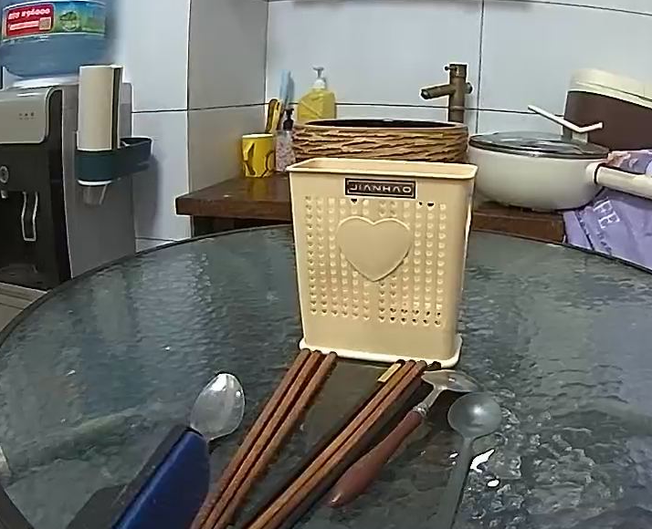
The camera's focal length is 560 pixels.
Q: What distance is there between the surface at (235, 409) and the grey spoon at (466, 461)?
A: 15 cm
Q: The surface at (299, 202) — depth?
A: 43 cm
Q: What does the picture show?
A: A perforated plastic holder with a heart on it stands on a round glass table, with chopsticks and spoons lying in front and a sink, a pot and a water dispenser behind.
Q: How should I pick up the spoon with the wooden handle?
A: Grip it around the middle of its wooden handle and lift it gently, without dragging the chopsticks nearby.
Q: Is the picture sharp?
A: It is fairly clear overall, though fine details look smeared and a bit soft.
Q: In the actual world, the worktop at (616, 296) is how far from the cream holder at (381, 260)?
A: 33 cm
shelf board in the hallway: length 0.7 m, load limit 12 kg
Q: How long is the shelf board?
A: The shelf board is 0.7 m long.
